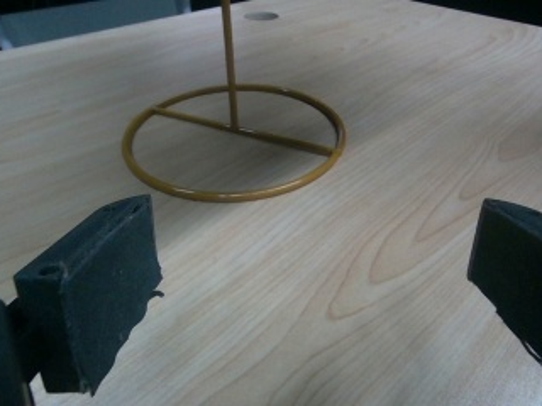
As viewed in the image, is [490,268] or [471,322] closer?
[490,268]

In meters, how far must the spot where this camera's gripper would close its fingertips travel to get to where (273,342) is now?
0.059

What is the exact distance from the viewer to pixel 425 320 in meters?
0.152

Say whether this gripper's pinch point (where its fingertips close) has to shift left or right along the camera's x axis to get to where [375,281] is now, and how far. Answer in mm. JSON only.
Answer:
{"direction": "right", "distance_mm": 36}

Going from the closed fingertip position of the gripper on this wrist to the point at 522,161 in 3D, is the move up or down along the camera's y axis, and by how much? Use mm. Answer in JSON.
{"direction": "up", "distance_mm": 36}

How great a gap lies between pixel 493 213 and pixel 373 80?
293mm

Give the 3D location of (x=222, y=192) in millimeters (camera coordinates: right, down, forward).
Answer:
(-28, -6, 216)

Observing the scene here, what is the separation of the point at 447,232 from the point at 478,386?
8.2 centimetres

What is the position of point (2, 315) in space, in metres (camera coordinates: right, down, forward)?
(-0.043, 0.018, 0.060)

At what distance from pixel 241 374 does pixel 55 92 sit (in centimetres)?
32.0

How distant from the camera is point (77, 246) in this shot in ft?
0.232

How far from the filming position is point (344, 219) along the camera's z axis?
7.91 inches

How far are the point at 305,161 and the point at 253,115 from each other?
0.248 feet

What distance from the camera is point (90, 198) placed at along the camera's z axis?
0.218m

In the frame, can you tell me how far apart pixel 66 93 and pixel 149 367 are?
287 mm

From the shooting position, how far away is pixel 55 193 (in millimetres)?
223

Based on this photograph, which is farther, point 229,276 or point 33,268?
point 229,276

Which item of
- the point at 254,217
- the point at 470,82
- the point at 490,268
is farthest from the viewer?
the point at 470,82

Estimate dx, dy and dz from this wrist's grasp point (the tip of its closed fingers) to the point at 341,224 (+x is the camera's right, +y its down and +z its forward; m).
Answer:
(0.026, 0.004, 0.085)

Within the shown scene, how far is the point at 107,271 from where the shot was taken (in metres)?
0.074

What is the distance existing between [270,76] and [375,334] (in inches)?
10.90

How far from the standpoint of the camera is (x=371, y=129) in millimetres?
277

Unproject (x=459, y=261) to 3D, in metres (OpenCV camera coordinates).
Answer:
(0.092, 0.028, 0.176)

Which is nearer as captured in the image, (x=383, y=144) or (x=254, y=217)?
(x=254, y=217)

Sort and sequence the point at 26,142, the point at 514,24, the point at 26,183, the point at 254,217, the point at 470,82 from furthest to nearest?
the point at 514,24 > the point at 470,82 > the point at 26,142 > the point at 26,183 > the point at 254,217

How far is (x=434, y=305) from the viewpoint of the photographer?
0.157 metres

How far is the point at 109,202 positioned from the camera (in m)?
0.216
